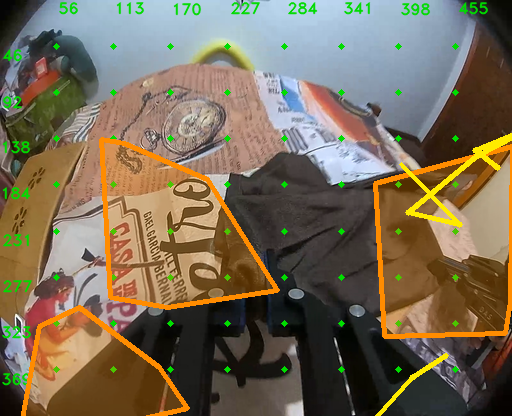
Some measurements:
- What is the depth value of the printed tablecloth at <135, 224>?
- 236mm
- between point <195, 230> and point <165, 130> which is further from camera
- point <165, 130>
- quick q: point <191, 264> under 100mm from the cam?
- no
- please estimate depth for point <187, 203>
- 238mm
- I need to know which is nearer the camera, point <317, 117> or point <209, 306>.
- point <209, 306>
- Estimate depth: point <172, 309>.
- 69mm
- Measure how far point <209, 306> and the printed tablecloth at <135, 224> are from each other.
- 225mm
